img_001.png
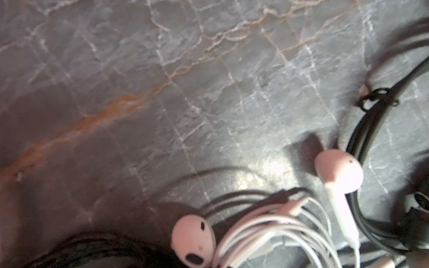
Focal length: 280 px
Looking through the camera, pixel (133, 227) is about 4.0 inches away.
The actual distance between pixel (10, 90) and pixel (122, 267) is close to 2.6 inches.
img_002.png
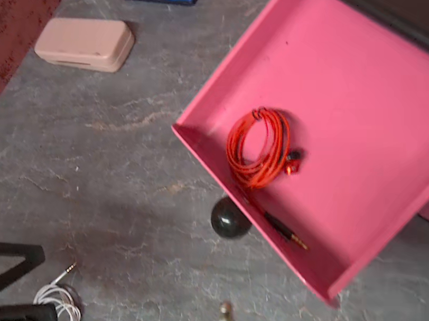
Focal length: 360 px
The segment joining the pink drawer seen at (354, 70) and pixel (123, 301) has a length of 12.2 inches.
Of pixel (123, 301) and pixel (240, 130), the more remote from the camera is pixel (123, 301).
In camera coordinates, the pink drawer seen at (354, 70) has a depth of 10.2 inches.
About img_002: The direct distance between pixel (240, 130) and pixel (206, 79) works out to 8.7 inches.
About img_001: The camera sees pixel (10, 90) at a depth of 3.4 inches.
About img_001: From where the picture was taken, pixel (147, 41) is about 3.5 inches away.
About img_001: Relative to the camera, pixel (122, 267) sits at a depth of 4.1 inches.
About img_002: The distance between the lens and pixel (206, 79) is 19.2 inches.
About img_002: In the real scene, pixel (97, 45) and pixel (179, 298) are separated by 14.6 inches, point to point.
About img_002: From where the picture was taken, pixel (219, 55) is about 19.7 inches away.
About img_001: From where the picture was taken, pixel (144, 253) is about 3.9 inches away.
